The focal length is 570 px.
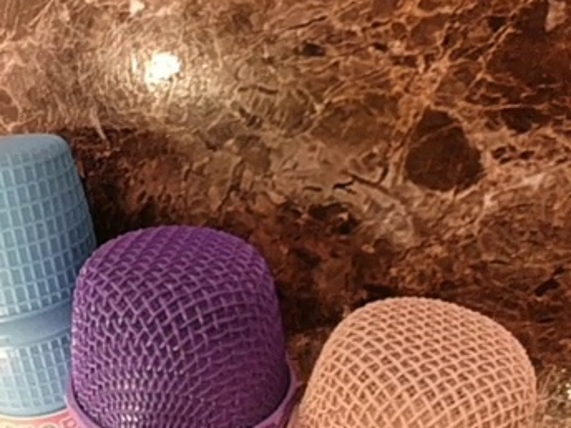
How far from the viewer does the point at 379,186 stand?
0.119 meters

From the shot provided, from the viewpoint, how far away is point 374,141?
0.117 meters

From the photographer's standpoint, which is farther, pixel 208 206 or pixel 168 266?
pixel 208 206

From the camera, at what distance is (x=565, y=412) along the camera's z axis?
118 millimetres

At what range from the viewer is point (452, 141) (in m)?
0.112

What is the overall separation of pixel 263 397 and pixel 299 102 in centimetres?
6.1

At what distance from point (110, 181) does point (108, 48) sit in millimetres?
33

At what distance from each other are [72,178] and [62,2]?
1.92 inches

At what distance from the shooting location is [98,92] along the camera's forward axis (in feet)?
0.446

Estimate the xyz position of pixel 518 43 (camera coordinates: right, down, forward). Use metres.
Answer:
(0.046, -0.034, 0.102)

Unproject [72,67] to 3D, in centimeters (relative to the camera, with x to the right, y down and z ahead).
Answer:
(-5.5, -3.7, 13.7)

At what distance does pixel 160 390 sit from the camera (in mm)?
96

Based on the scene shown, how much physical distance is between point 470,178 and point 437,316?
32mm

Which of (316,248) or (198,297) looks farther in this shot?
(316,248)

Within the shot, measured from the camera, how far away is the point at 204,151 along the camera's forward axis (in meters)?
0.130

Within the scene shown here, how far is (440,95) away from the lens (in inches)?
4.33

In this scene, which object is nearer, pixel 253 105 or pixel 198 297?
pixel 198 297

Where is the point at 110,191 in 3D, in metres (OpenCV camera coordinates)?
(-0.045, -0.006, 0.142)

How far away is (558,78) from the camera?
0.101m

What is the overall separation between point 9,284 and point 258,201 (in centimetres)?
5.8

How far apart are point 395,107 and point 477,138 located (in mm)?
18
